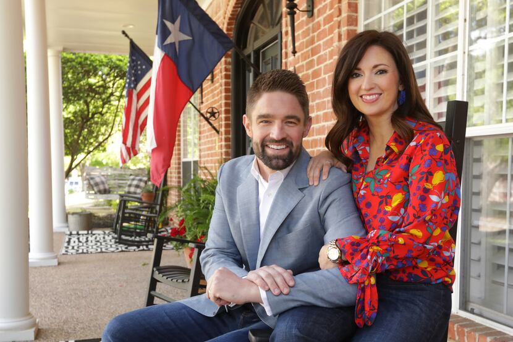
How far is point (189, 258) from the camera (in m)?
4.555
